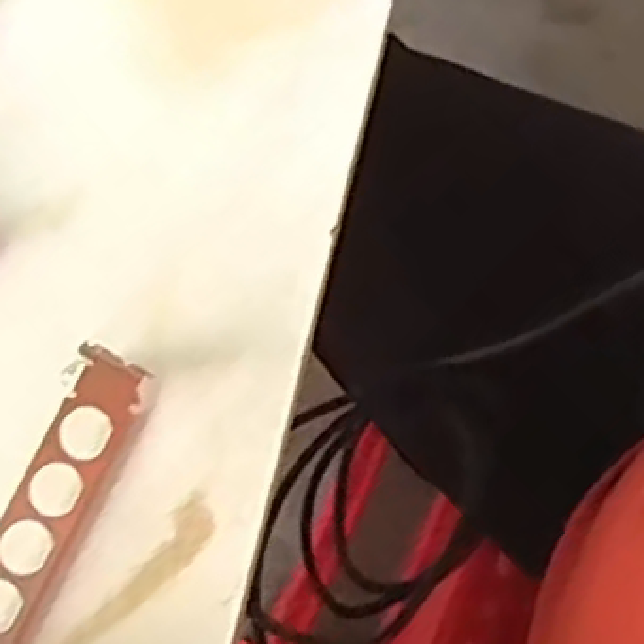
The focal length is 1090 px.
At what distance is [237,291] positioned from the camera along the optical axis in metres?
0.292

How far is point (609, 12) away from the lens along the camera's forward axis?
1.079m

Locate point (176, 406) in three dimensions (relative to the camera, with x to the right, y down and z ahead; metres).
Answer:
(-0.038, 0.022, 0.286)

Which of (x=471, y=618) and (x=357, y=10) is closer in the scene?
(x=357, y=10)

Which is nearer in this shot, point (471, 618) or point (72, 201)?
point (72, 201)

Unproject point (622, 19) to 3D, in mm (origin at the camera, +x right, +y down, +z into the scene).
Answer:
(292, -296, 1079)

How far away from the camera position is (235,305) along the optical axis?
0.957ft

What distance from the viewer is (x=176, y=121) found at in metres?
0.299

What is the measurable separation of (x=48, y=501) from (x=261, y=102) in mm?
121

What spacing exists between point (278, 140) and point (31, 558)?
12.7 cm

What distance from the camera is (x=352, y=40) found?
305 millimetres

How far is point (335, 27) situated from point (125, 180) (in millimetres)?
74

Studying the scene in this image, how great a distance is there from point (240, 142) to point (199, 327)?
5.3 cm

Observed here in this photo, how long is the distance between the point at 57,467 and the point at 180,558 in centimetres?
3.8

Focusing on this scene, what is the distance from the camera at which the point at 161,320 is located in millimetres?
289

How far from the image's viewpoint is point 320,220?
0.971 ft

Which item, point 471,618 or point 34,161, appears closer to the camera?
point 34,161

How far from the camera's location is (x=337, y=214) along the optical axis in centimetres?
29.7

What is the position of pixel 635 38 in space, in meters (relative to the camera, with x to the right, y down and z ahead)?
(0.304, -0.277, 1.079)

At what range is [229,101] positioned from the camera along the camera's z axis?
0.301m
